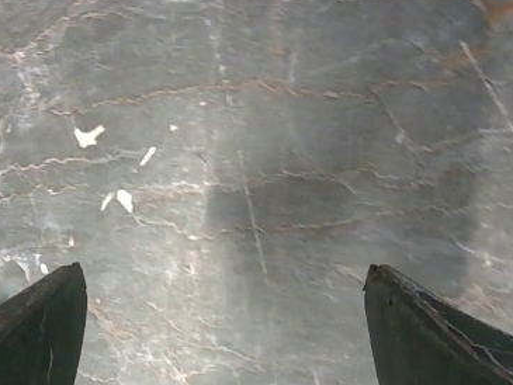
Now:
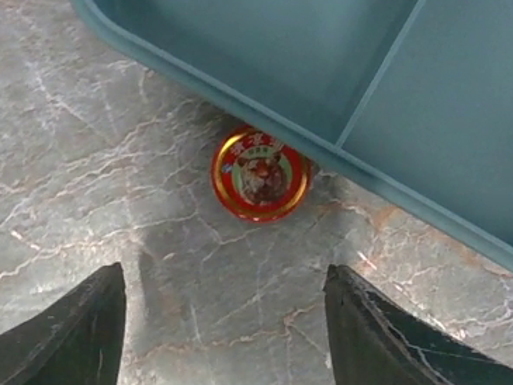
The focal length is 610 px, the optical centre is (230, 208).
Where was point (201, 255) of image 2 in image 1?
[317, 5]
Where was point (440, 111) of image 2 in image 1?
out of view
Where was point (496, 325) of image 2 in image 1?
out of view
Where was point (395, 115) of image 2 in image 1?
out of view
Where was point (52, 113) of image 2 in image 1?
out of view
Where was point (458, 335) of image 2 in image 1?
out of view
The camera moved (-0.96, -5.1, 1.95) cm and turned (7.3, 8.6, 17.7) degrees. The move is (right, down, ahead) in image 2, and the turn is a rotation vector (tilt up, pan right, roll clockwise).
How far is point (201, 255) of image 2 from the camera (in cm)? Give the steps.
In image 1: (317, 5)
Lens distortion: small
Without the rotation = (317, 5) rotated by (-7.3, -8.6, -17.7) degrees = (173, 85)
Shift in y = 85 - 255 = -170 px
Pixels from centre = 85 - 208 = -123 px
Depth = (focal length * move down - pixels from centre * move ahead) / shift = (610 * (-5.1) - (-123) * 1.95) / (-170) = (-3111 - (-239.85)) / (-170) = -2871.15 / (-170) = 16.9 cm
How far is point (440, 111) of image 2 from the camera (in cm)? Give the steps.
In image 1: out of view, so can't triangulate
Depth by eye ~ 16.0 cm
